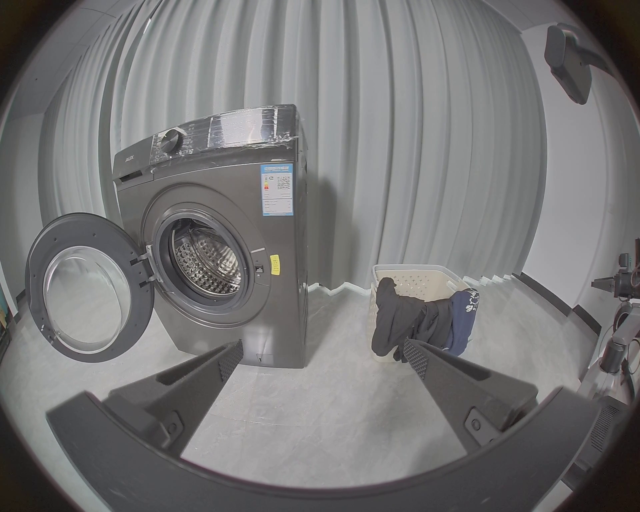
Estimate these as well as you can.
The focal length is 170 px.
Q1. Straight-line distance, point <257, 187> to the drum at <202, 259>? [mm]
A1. Roughly 604 mm

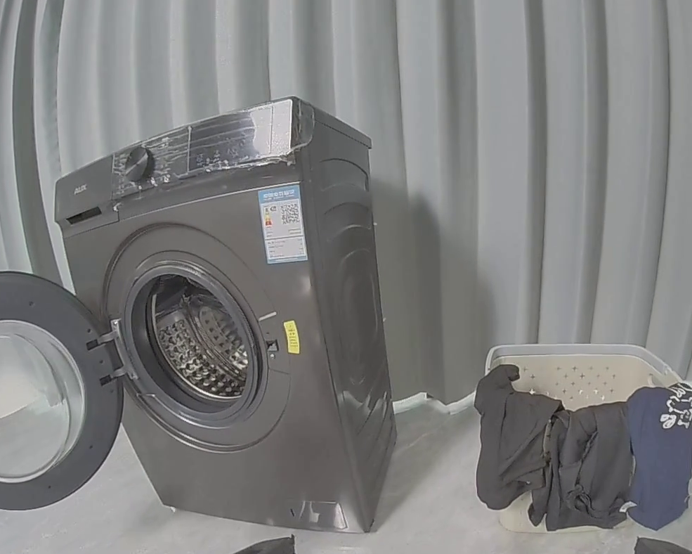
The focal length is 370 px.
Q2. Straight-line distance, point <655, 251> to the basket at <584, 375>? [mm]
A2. Roughly 529 mm

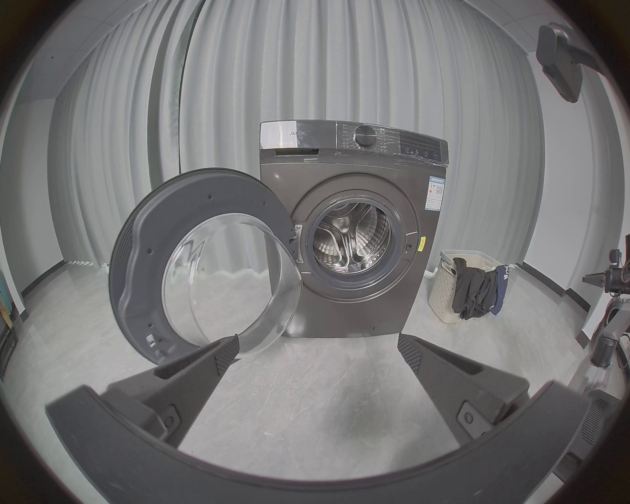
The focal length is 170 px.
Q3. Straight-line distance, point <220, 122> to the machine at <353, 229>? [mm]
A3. Roughly 1014 mm

